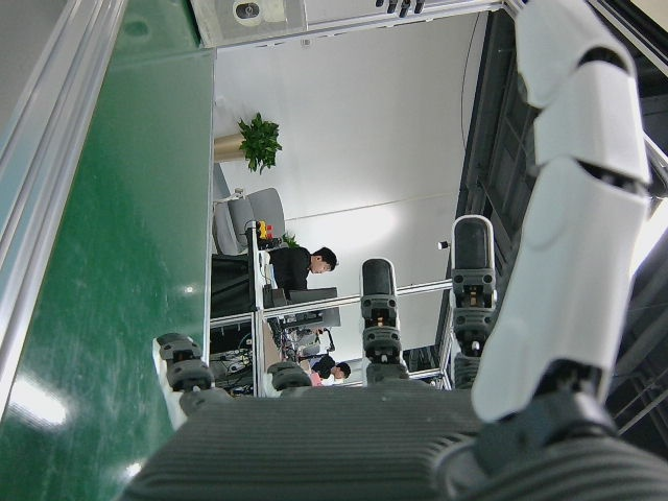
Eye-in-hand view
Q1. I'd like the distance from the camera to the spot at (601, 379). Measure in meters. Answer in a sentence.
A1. Measured from the camera, the spot at (601, 379) is 0.098 meters away.

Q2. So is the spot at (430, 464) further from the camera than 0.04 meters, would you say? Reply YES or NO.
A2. YES.

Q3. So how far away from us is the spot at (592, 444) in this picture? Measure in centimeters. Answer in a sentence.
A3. Relative to the camera, the spot at (592, 444) sits at a depth of 8.8 centimeters.

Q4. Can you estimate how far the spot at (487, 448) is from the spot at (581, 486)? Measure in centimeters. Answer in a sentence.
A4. The 3D distance between the spot at (581, 486) and the spot at (487, 448) comes to 1.9 centimeters.

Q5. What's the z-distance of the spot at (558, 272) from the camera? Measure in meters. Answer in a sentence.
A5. The camera sees the spot at (558, 272) at a depth of 0.105 meters.

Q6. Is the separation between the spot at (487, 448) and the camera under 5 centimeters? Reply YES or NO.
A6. NO.

